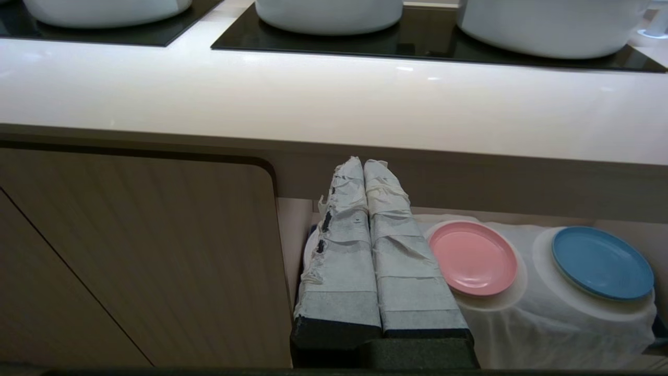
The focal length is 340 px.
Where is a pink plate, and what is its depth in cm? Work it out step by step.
Location: (472, 258)
Endpoints: (459, 221), (493, 294)
Size in pixels = sqrt((493 - 459)**2 + (294 - 221)**2) = 81 px
Real size ~ 19.3 cm
Distance from the camera = focal length * real size / size in pixels = 340 * 19.3 / 81 = 81.0 cm
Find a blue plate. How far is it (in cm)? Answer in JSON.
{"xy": [603, 261], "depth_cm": 80.1}
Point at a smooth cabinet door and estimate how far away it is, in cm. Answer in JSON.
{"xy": [136, 256], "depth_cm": 58.9}
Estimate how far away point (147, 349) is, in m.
0.863
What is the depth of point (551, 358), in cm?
75.8
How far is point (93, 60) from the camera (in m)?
0.574
